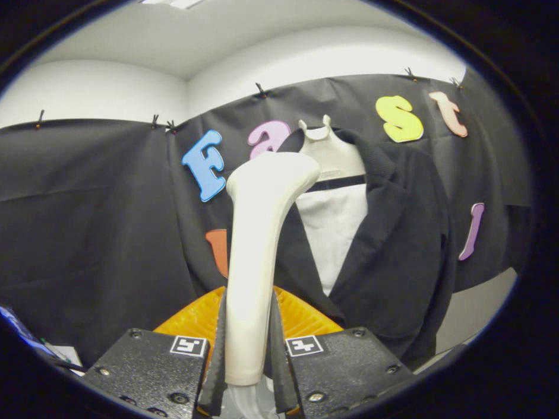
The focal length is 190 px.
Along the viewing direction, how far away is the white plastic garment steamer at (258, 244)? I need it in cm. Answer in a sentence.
Along the camera's viewing axis, the white plastic garment steamer at (258, 244) is 12.4 centimetres out.
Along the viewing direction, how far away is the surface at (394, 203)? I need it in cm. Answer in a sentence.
Along the camera's viewing axis, the surface at (394, 203) is 24.7 centimetres out.
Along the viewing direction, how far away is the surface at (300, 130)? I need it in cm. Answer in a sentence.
Along the camera's viewing axis, the surface at (300, 130) is 33.4 centimetres out.
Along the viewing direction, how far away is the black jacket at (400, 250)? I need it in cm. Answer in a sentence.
Along the camera's viewing axis, the black jacket at (400, 250) is 24.5 centimetres out.
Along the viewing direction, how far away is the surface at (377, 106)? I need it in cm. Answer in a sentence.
Along the camera's viewing axis, the surface at (377, 106) is 59.6 centimetres out.
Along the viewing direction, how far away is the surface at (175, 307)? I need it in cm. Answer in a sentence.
Along the camera's viewing axis, the surface at (175, 307) is 73.6 centimetres out.
